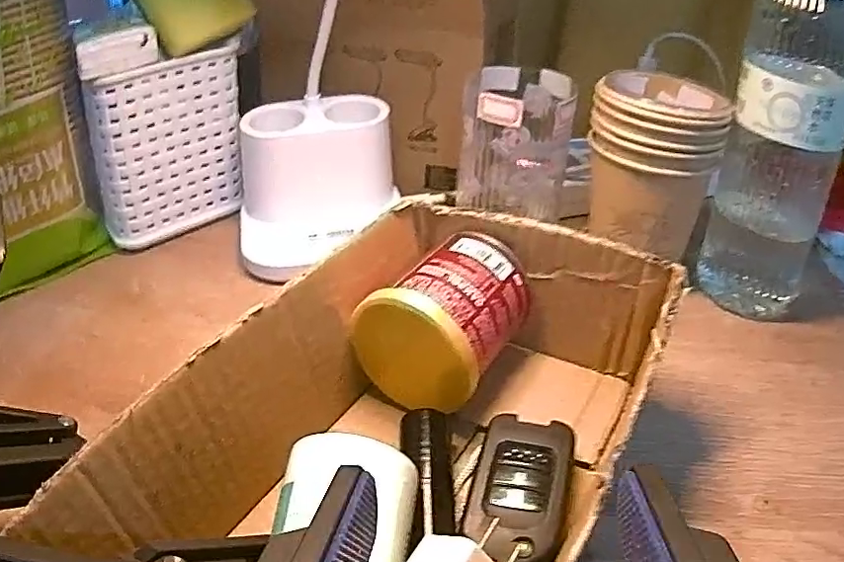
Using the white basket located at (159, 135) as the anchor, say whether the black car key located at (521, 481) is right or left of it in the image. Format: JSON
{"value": "right"}
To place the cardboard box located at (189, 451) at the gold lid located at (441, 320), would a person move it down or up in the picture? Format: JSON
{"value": "up"}
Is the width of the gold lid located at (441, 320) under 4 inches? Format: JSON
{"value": true}
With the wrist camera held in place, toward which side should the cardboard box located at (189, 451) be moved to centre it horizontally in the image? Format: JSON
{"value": "right"}
